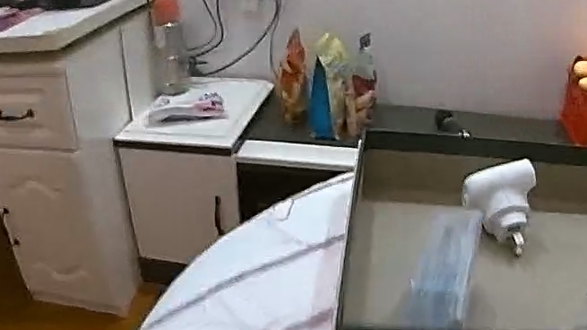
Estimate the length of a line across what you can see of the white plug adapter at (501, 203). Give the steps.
Physical size ≈ 5.3 cm
Edge pixels: (462, 196), (530, 209)
Size in pixels = √((530 - 462)² + (209 - 196)²) = 69 px
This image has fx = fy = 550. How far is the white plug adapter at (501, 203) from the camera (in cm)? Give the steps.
Depth = focal length × physical size / size in pixels = 550 × 5.3 / 69 = 42.2 cm
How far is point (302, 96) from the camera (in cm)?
129.0
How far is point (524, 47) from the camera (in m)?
1.38
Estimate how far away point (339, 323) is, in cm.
27.2
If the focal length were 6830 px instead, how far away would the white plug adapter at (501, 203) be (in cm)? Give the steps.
Depth = focal length × physical size / size in pixels = 6830 × 5.3 / 69 = 524.6 cm
